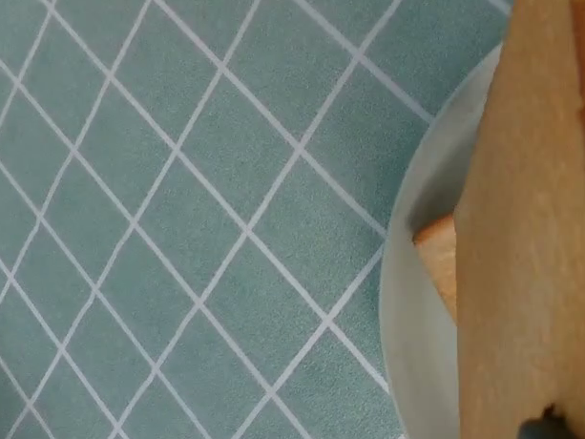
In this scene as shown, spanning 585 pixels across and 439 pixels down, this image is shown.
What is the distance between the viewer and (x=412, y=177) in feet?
0.887

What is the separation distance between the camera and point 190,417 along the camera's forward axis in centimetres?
35.9

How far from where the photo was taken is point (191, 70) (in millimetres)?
362

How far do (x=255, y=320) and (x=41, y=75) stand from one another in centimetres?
16.9

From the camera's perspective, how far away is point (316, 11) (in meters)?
0.324

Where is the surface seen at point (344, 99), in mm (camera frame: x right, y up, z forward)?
(19, 43, 316)

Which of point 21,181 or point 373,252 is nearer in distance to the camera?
point 373,252

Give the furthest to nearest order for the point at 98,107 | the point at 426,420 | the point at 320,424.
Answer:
the point at 98,107
the point at 320,424
the point at 426,420

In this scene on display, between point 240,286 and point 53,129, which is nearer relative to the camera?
point 240,286

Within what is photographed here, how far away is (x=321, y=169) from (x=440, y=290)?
3.07 inches

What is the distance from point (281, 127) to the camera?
0.335 metres

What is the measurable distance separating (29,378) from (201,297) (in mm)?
128

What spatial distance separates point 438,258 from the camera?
26.1 cm

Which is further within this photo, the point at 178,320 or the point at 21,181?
the point at 21,181

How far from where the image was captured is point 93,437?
399 millimetres

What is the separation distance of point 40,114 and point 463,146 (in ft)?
0.760

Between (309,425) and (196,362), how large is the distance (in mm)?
59

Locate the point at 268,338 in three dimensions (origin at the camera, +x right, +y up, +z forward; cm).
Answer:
(-0.9, -4.7, 33.6)

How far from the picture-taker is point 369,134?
30.9cm

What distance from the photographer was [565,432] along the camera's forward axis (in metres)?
0.095

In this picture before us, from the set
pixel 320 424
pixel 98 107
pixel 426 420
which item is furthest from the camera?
pixel 98 107

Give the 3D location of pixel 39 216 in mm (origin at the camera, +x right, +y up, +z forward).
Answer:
(-122, 2, 417)

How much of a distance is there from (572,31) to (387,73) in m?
0.211
